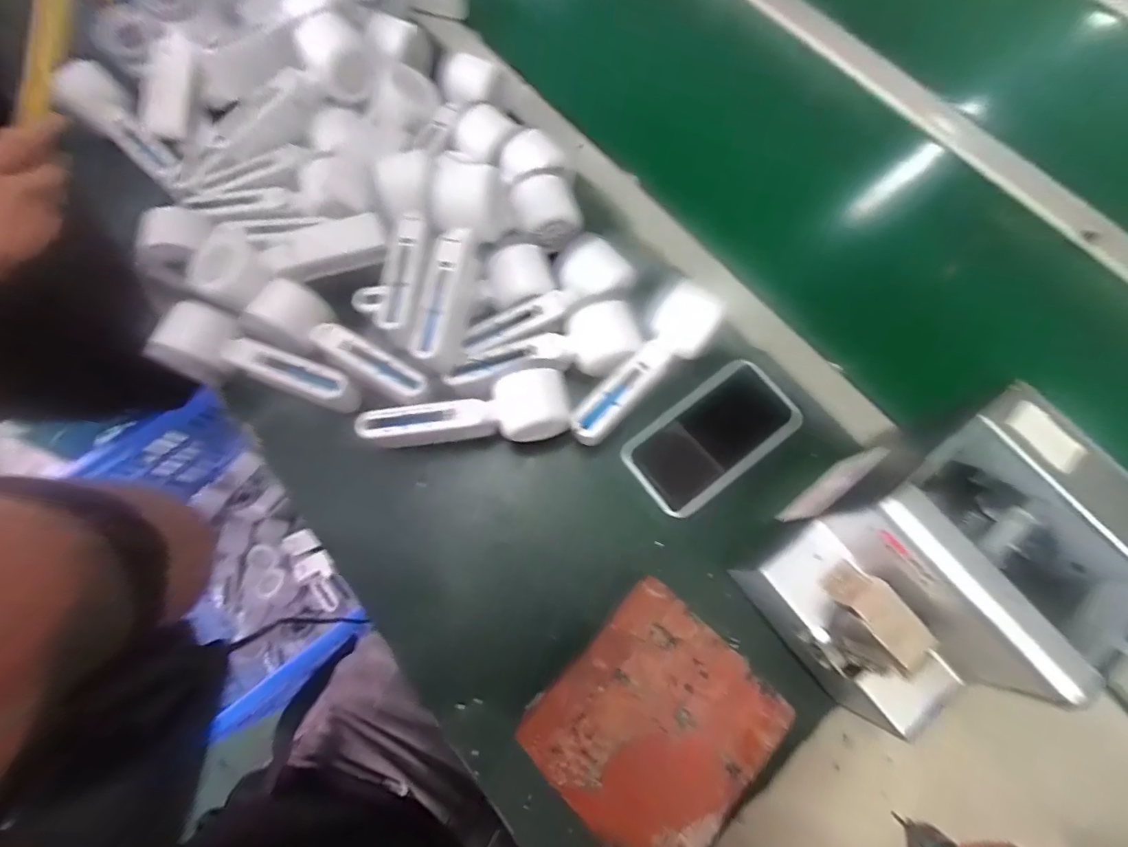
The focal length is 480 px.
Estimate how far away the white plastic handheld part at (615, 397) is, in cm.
40.3
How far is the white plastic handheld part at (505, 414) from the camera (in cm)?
39.5
